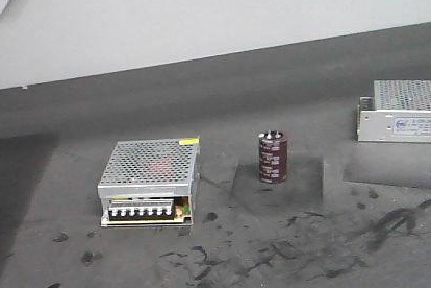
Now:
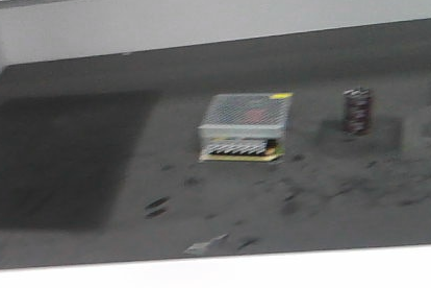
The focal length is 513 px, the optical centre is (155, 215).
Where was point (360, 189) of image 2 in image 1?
[281, 257]
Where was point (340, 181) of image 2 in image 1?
[259, 246]
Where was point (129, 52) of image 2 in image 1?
[27, 85]
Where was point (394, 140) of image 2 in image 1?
[314, 187]
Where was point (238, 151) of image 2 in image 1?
[143, 214]
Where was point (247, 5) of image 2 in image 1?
[151, 30]
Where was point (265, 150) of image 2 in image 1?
[174, 211]
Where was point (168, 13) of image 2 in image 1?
[65, 41]
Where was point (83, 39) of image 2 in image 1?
out of view
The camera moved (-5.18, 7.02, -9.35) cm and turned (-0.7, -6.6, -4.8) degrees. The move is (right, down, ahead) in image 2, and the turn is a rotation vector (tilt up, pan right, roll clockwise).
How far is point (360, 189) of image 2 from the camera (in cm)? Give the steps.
Match in image 1: (281, 257)
Lens distortion: small
With the camera's turn undone = (281, 257) rotated by (0.7, 6.6, 4.8) degrees = (342, 265)
Shift in y = 265 - 189 = 76 px
Pixels from centre = 265 - 215 = 50 px
Depth = (focal length * move down - pixels from centre * move ahead) / shift = (513 * 7.02 - 50 * (-9.35)) / 76 = (3601.26 - (-467.5)) / 76 = 4068.76 / 76 = 53.5 cm
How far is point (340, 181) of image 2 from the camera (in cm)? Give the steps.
Match in image 1: (259, 246)
Lens distortion: small
With the camera's turn undone = (259, 246) rotated by (0.7, 6.6, 4.8) degrees = (319, 252)
Shift in y = 252 - 181 = 71 px
Pixels from centre = 252 - 215 = 37 px
Depth = (focal length * move down - pixels from centre * move ahead) / shift = (513 * 7.02 - 37 * (-9.35)) / 71 = (3601.26 - (-345.95)) / 71 = 3947.21 / 71 = 55.6 cm
